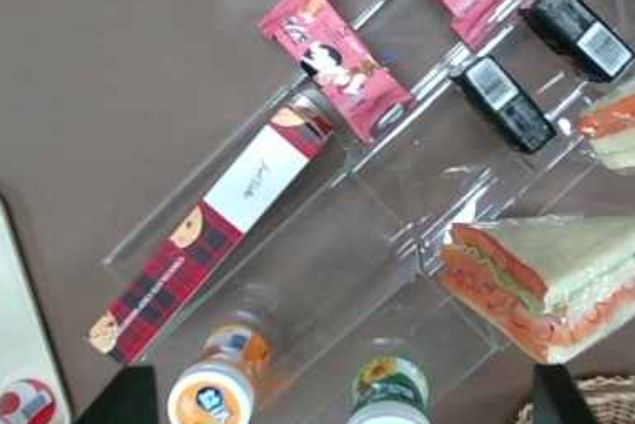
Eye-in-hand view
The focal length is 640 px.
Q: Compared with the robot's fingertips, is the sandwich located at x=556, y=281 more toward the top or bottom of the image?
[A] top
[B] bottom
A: [A] top
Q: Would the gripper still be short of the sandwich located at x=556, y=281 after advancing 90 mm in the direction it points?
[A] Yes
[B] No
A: [A] Yes
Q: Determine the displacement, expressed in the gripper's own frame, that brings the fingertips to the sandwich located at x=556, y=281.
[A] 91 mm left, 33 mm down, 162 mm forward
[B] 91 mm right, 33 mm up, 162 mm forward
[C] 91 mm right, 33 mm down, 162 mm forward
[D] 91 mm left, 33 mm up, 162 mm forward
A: [C] 91 mm right, 33 mm down, 162 mm forward
